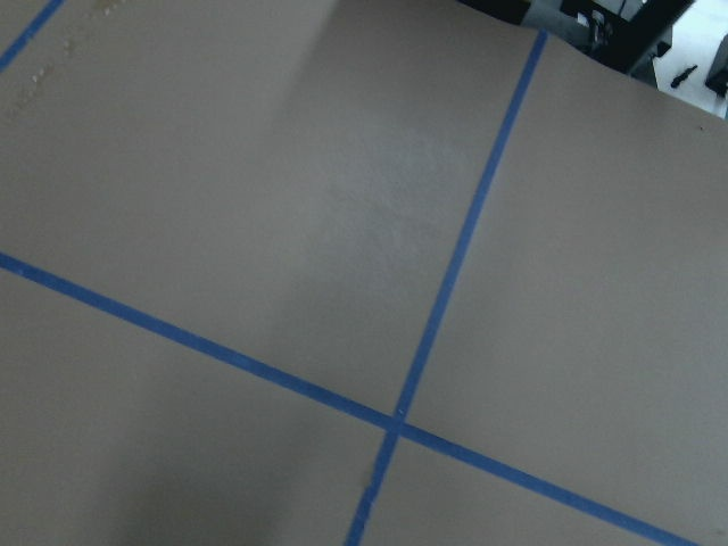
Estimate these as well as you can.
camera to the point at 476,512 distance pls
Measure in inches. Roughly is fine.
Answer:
Around 15 inches.
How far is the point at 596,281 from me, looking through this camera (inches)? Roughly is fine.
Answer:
The camera is 17 inches from the point at 596,281.
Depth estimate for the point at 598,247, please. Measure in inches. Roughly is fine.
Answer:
Somewhere near 18 inches.
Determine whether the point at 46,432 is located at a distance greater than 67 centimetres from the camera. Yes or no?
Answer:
No
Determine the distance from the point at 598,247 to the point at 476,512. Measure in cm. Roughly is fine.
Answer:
Roughly 24 centimetres in a straight line.
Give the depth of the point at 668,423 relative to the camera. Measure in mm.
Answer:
Around 411 millimetres.
